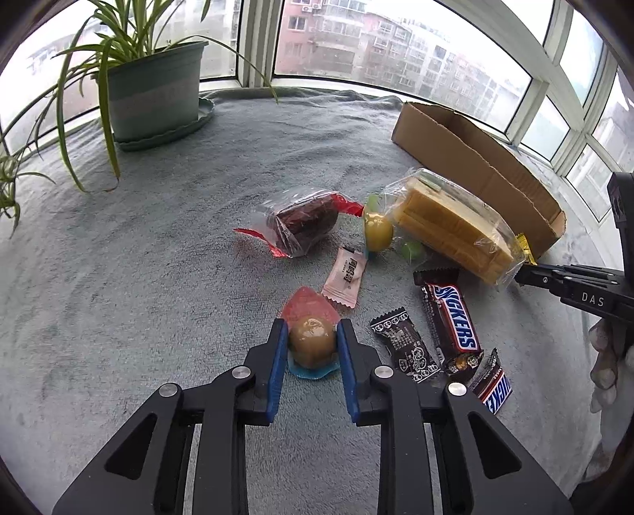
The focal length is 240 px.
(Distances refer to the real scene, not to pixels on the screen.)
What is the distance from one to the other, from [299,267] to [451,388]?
0.375 feet

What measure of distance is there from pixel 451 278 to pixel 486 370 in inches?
2.84

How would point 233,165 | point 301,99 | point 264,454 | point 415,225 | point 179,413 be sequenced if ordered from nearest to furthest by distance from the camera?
point 179,413 → point 264,454 → point 415,225 → point 233,165 → point 301,99

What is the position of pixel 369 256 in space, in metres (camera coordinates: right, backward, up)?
(0.040, -0.171, 0.005)

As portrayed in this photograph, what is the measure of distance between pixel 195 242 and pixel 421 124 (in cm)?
27.8

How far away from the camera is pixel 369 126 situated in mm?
315

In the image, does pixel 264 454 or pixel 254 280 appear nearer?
pixel 264 454

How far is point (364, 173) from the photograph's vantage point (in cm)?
23.3

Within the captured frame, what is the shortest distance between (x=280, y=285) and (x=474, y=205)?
0.470ft

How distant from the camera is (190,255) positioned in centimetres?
14.8

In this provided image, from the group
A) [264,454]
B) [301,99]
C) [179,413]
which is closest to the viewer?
[179,413]

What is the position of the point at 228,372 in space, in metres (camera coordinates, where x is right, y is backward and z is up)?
(-0.029, -0.076, -0.038)

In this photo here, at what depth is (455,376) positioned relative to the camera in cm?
11.9

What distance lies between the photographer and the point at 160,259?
142 mm

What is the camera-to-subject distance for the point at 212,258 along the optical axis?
0.492 feet

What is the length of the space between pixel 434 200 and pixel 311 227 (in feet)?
0.27

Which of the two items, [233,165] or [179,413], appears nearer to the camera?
[179,413]

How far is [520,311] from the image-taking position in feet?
0.55

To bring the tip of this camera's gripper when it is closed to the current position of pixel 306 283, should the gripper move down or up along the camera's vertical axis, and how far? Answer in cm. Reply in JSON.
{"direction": "up", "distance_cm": 2.2}

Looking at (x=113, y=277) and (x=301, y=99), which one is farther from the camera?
(x=301, y=99)

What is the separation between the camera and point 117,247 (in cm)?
14.0

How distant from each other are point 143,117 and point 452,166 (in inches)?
14.01

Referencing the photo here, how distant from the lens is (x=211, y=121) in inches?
10.32

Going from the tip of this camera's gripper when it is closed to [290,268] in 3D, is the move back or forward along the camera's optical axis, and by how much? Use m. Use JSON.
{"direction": "forward", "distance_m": 0.025}

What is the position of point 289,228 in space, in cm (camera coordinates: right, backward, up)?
(-1.3, -14.1, 2.0)

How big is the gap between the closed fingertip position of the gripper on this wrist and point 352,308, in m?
0.03

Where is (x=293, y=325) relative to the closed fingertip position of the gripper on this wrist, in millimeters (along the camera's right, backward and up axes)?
(-9, 16, 5)
